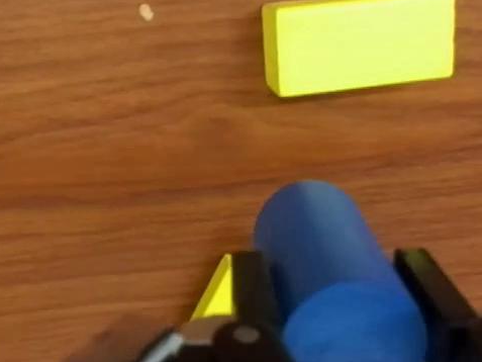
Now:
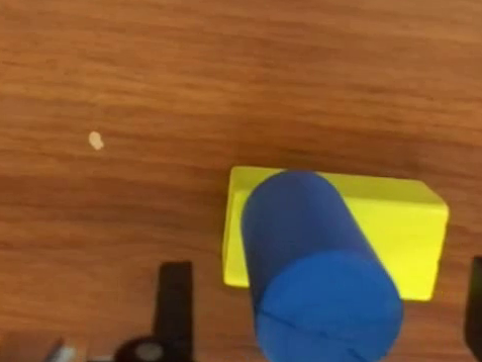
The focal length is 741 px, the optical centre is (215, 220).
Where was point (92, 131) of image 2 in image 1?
[142, 4]
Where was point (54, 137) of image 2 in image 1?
[110, 15]
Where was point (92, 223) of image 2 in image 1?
[155, 87]
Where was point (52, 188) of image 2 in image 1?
[115, 62]
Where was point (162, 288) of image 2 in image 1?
on the gripper
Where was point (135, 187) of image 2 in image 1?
[186, 47]
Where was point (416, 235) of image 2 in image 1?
[435, 23]
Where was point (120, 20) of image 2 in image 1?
out of view
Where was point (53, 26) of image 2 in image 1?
out of view
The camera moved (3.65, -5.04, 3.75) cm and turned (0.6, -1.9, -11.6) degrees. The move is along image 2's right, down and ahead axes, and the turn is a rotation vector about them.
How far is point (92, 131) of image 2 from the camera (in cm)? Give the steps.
Match in image 1: (142, 4)
Lens distortion: small
Corrected for the turn = (142, 4) rotated by (-0.6, 1.9, 11.6) degrees = (211, 5)
Disparity in y = 5 − 131 = -126 px
Pixels from centre = 5 − 220 = -215 px
Depth = (focal length × move down − pixels from centre × move ahead) / disparity = (741 × (-5.04) − (-215) × 3.75) / (-126) = (-3734.64 − (-806.25)) / (-126) = -2928.39 / (-126) = 23.2 cm
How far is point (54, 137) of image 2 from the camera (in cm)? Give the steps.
Match in image 1: (110, 15)
Lens distortion: small
Corrected for the turn = (110, 15) rotated by (-0.6, 1.9, 11.6) degrees = (177, 10)
Disparity in y = 10 − 137 = -127 px
Pixels from centre = 10 − 220 = -210 px
Depth = (focal length × move down − pixels from centre × move ahead) / disparity = (741 × (-5.04) − (-210) × 3.75) / (-127) = (-3734.64 − (-787.5)) / (-127) = -2947.14 / (-127) = 23.2 cm
